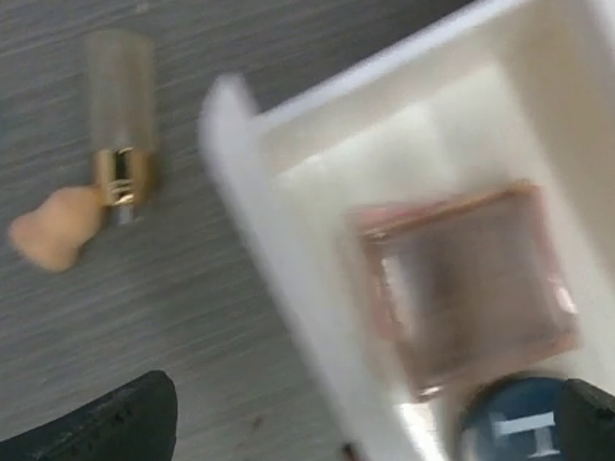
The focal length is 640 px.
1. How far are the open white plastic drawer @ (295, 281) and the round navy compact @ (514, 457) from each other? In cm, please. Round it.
11
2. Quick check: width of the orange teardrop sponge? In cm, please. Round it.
3
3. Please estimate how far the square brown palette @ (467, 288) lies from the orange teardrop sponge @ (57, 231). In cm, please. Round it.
25
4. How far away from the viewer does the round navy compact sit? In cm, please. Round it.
24
